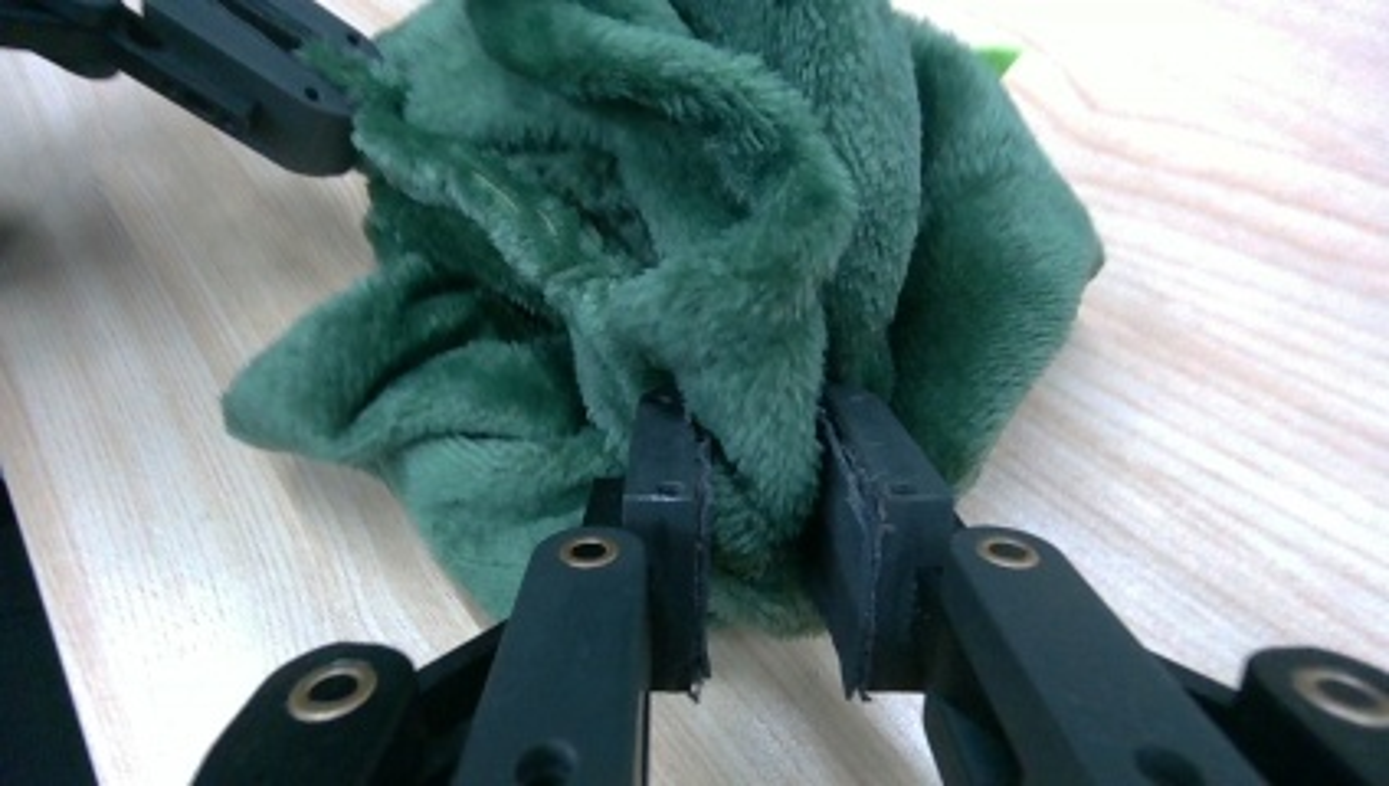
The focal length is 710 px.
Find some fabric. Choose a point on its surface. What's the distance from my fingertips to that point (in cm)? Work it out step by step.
Where the fingertips would meet: at (749, 434), depth ≈ 11.2 cm
Fabric: at (725, 198), depth ≈ 8.7 cm
Forward = object depth - fingertip depth = 8.7 - 11.2 = -2.5 cm
Right of the fingertips ≈ -0.5 cm
Down from the fingertips ≈ -3.0 cm
Total distance = √(forward² + right² + down²) = √((-2.5)² + (-0.5)² + (-3.0)²) = 3.9 cm
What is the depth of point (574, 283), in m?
0.099
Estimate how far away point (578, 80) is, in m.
0.088
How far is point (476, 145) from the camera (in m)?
0.122
